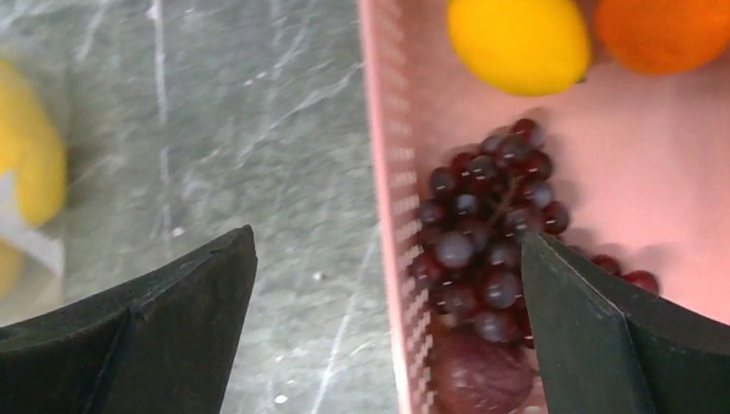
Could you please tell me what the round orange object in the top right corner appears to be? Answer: It appears to be an orange fruit.
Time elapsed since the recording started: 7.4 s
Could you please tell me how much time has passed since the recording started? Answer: 7.4 seconds
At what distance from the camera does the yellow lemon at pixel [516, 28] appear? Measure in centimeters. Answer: About 27.1 cm from the camera.
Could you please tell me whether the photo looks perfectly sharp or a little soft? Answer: The photo looks a little soft and blurry.
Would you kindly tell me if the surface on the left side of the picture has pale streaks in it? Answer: Yes, the grey surface has pale, marble-like streaks.
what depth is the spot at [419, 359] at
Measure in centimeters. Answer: The spot at [419, 359] sits about 30.1 cm away.
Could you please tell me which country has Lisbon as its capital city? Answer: Portugal
